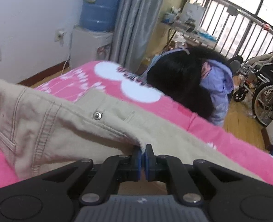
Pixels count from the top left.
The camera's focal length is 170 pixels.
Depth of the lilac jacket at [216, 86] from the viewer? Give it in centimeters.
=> 67.4
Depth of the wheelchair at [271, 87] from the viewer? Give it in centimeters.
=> 130.6
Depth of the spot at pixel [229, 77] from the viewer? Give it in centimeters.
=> 67.4
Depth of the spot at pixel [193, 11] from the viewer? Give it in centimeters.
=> 149.3
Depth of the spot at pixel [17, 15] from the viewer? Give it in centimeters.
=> 67.7
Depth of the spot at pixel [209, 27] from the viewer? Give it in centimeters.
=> 242.8
